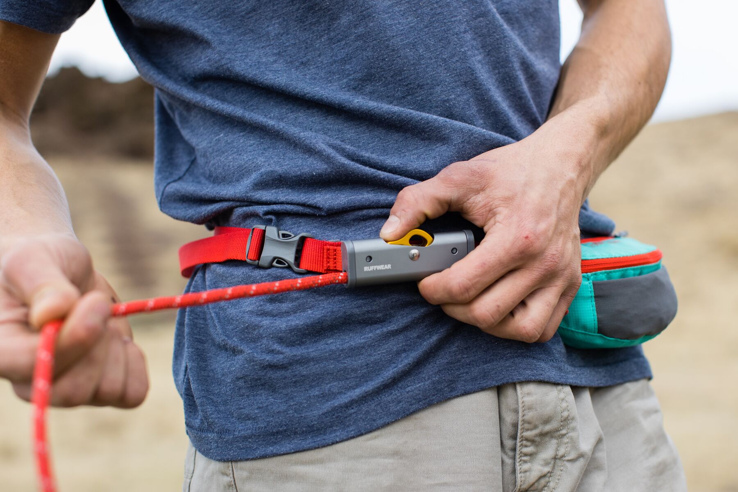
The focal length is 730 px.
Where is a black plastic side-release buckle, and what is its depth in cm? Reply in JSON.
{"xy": [278, 249], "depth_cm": 57.4}
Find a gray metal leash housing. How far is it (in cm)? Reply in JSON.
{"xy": [402, 259], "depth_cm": 56.3}
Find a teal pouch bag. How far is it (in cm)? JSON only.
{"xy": [618, 295], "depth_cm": 62.6}
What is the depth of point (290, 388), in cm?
55.9
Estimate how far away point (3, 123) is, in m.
0.626
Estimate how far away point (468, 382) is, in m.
0.573
